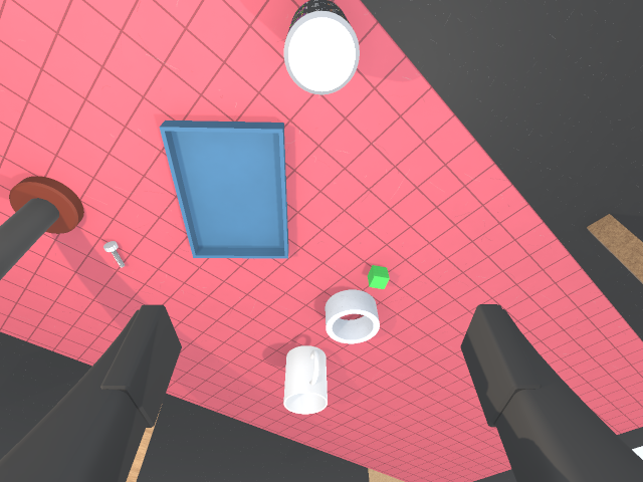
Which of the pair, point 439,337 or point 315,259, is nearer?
point 315,259

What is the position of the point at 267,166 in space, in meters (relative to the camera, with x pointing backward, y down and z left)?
(-0.501, -0.105, 0.075)

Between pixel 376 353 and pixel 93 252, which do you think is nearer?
pixel 93 252

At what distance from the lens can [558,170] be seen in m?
1.506

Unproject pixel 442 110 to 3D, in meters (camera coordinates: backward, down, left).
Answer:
(-0.462, -0.168, -0.156)

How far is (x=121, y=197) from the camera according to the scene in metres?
0.531

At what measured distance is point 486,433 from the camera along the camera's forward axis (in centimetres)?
105.3

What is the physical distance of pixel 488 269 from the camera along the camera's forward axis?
639 millimetres

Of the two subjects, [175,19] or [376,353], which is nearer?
[175,19]

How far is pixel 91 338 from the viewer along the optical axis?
0.737 metres

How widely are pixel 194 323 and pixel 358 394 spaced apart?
449 mm

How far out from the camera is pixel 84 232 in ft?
1.867

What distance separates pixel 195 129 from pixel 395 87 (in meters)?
0.254

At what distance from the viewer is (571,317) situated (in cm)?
72.9

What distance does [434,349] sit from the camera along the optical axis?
2.585 ft

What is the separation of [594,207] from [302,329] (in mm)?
1598

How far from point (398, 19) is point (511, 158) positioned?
72.3 cm
